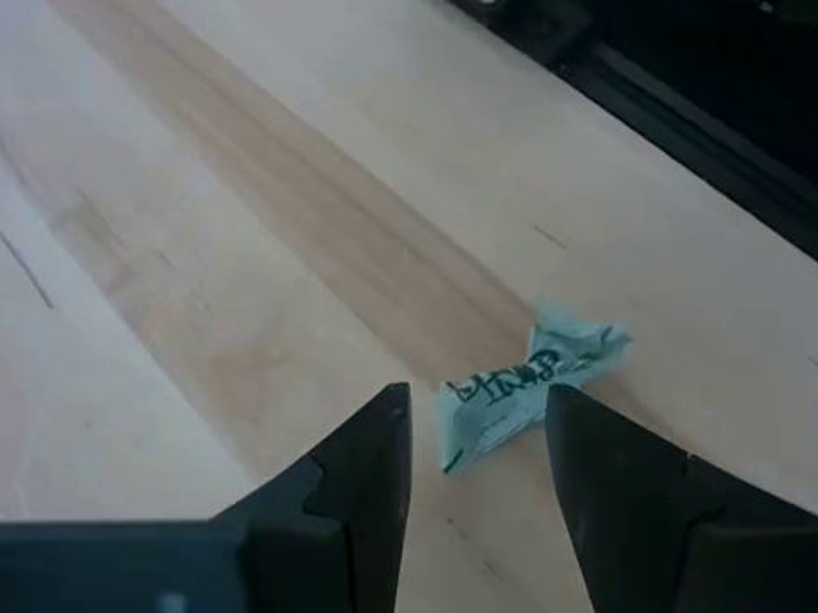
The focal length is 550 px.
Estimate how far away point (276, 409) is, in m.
0.132
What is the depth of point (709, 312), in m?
0.139
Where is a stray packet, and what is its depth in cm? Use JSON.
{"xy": [488, 406], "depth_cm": 12.0}
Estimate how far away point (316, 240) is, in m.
0.150
